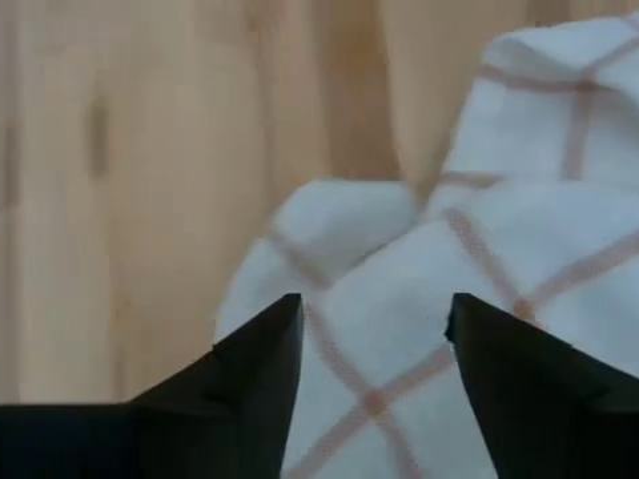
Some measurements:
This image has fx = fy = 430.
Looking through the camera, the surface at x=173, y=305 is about 19 centimeters away.
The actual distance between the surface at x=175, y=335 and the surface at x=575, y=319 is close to 16 centimeters.
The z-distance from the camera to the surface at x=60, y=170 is 21 centimeters.
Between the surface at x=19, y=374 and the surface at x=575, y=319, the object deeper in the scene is the surface at x=19, y=374.
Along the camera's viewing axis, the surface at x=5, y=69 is 21 centimeters out.
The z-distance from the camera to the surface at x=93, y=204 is 20 centimeters.
